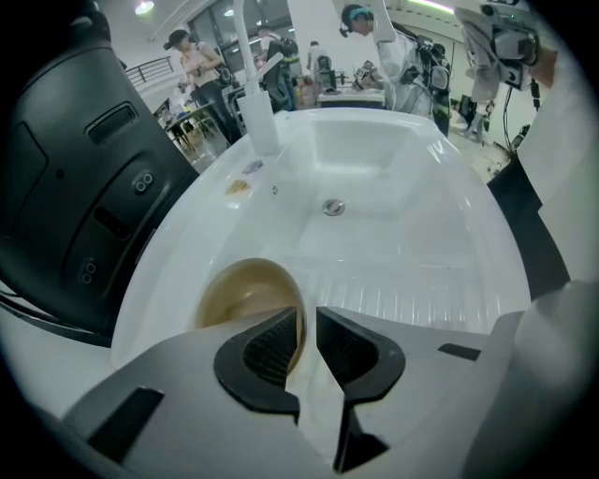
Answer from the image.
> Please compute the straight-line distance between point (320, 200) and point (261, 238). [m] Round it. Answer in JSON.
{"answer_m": 0.22}
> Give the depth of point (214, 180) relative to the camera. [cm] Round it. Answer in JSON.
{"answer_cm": 21}
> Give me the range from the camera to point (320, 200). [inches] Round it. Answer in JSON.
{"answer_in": 15}
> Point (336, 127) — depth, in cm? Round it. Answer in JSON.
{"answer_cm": 34}
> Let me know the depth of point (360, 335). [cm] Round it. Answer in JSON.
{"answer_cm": 6}
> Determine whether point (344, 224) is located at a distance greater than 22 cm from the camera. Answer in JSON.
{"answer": true}
